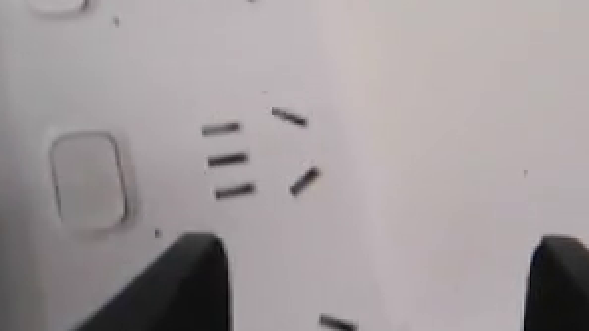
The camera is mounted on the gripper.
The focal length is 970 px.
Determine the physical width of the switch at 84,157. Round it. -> A gripper closing on the switch at 84,157 needs an opening of about 1cm.
